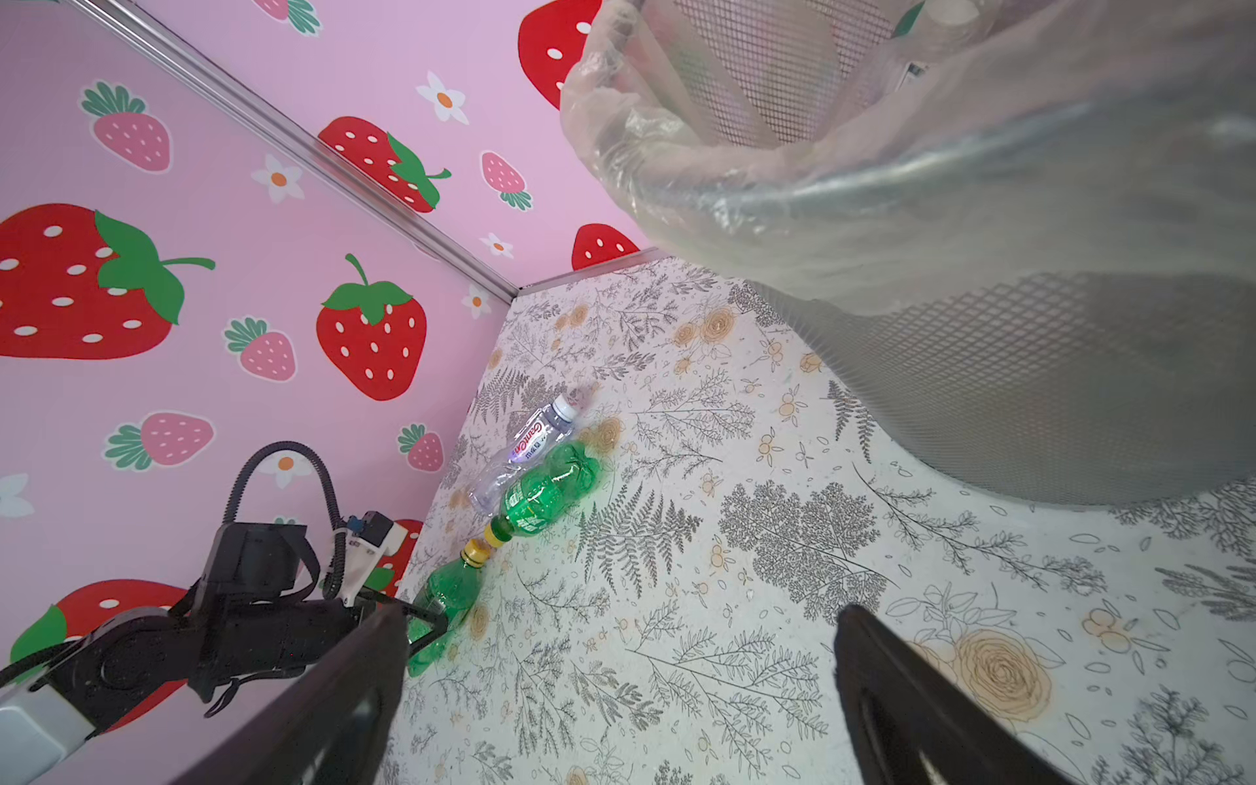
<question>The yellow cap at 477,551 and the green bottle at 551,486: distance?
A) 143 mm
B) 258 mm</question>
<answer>A)</answer>
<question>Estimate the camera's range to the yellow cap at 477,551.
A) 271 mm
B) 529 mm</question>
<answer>B)</answer>
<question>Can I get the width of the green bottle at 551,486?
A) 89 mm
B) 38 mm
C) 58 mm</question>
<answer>C)</answer>
